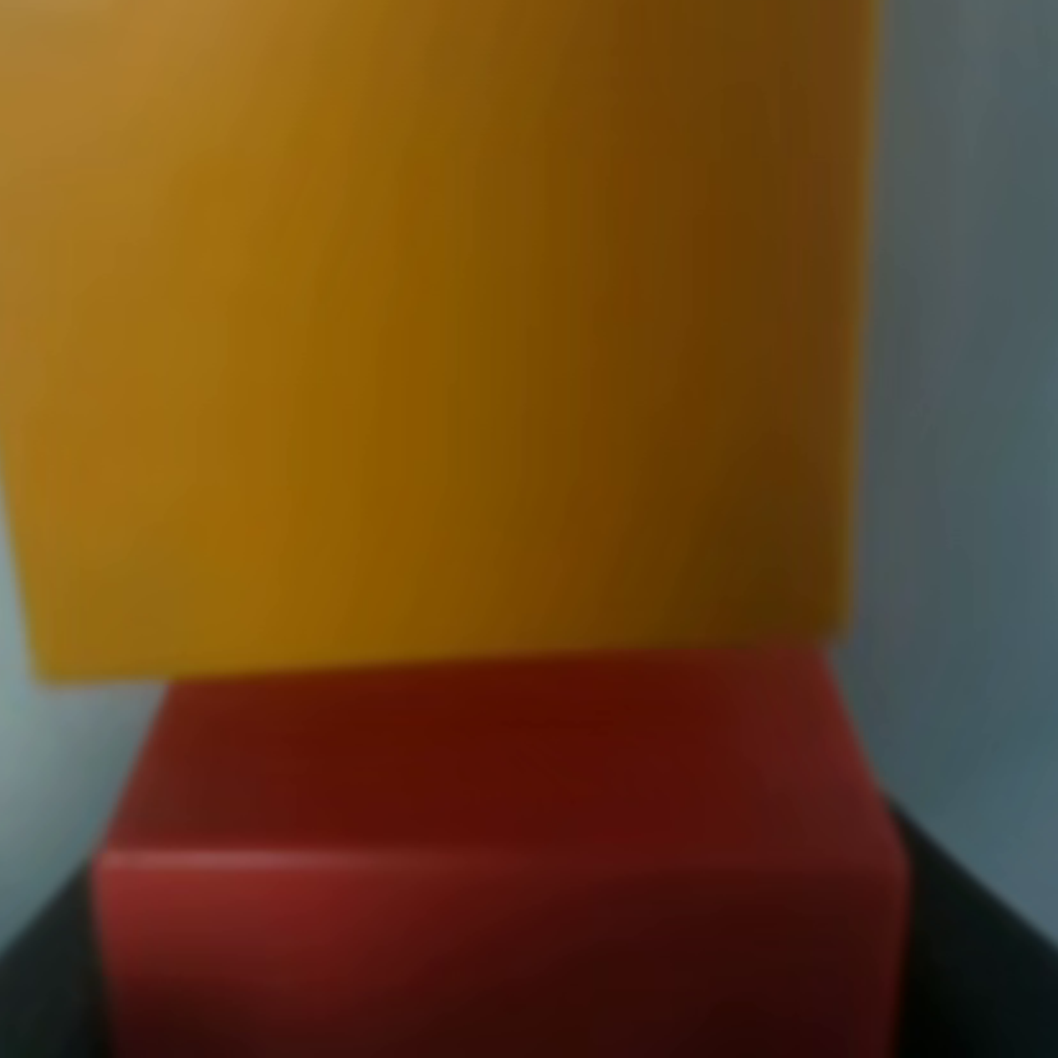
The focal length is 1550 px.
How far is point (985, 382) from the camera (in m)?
0.12
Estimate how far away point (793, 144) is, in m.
0.07
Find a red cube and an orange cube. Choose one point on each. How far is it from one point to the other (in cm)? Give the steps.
Red cube: pixel (494, 854), depth ~ 8.7 cm
Orange cube: pixel (405, 241), depth ~ 7.2 cm
Offset across the image ~ 3.3 cm
Depth offset = 8.7 - 7.2 = 1.5 cm
Distance = sqrt(offset across the image**2 + depth offset**2) = sqrt(3.3**2 + 1.5**2) = 3.6 cm
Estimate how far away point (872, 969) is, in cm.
8.7
